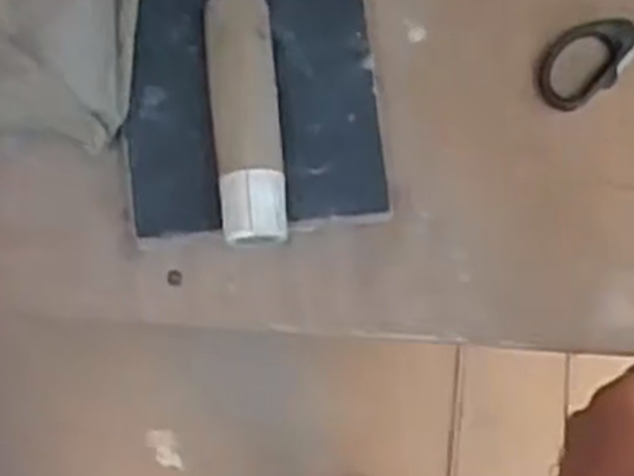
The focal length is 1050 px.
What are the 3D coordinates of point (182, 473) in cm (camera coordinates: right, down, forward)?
(-16.7, 29.1, 129.9)

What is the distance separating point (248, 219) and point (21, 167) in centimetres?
12.6

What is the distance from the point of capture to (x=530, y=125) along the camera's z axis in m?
0.486

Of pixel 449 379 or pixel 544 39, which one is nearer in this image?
pixel 544 39

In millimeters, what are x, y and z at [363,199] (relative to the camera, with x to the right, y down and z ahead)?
(20, -17, 459)

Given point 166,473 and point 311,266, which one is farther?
point 166,473

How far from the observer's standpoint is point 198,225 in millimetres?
465

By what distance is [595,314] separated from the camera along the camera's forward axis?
0.483 m

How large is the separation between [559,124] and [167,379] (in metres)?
0.871

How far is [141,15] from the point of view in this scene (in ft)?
1.516

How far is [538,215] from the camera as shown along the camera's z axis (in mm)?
484

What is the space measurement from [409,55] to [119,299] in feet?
0.577

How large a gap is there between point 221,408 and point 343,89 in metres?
0.864

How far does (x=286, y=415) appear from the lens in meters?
1.265

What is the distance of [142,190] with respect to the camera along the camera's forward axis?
18.10 inches

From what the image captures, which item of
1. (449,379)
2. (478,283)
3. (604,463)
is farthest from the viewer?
(449,379)

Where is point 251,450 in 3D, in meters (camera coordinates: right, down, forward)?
(-0.079, 0.258, 1.277)

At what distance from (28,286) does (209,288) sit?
0.086 m

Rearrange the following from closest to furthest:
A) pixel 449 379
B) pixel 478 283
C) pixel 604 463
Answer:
pixel 604 463 < pixel 478 283 < pixel 449 379

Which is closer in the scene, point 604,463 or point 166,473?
point 604,463

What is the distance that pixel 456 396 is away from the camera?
1304 mm

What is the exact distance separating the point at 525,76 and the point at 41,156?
0.744ft

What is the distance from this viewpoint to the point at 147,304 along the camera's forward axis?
484mm
